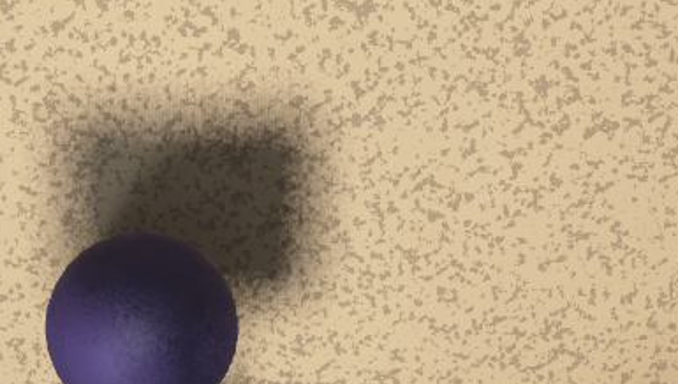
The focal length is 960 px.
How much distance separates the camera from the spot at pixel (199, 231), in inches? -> 8.3
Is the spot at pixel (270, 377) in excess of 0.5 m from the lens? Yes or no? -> No
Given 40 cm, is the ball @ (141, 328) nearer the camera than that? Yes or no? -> Yes
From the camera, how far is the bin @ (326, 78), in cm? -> 21.0
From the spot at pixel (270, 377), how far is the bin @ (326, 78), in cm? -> 6.9
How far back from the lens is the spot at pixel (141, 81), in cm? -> 20.3
